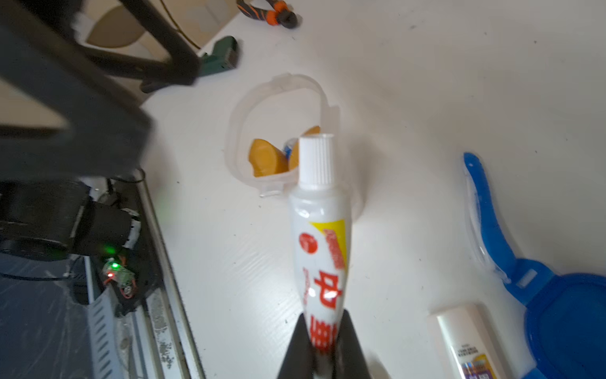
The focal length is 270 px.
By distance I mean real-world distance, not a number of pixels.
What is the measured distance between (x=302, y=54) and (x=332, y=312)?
1.246 feet

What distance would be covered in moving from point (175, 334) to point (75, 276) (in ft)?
0.645

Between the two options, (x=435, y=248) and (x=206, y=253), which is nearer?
(x=435, y=248)

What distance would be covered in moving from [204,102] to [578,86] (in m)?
0.465

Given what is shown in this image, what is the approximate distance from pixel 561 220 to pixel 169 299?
0.398 meters

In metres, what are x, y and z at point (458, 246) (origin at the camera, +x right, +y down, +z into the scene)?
(0.136, 0.046, 0.227)

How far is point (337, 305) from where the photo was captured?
72 millimetres

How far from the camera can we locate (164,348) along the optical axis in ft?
1.026

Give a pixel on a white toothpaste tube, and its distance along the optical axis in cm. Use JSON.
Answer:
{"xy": [319, 240], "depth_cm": 6.7}

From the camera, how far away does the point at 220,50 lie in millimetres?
441

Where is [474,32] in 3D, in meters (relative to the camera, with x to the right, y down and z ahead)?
(0.199, -0.169, 0.286)

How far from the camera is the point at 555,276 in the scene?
188 millimetres

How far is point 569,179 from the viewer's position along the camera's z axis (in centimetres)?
20.8

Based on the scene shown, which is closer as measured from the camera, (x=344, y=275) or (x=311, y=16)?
(x=344, y=275)

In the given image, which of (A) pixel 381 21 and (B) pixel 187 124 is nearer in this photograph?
(A) pixel 381 21

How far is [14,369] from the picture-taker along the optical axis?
1.291ft

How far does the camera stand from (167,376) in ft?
0.983

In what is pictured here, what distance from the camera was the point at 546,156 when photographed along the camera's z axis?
0.722ft
